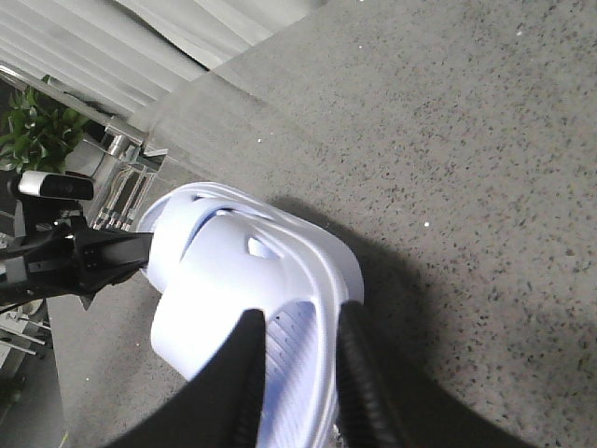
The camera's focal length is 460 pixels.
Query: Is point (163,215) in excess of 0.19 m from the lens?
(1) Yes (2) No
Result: 1
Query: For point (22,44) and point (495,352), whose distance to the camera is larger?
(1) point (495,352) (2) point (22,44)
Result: 2
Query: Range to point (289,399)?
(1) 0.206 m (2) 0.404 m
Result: 1
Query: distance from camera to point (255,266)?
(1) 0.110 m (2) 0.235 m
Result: 2
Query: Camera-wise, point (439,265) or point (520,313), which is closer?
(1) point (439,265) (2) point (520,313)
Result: 2
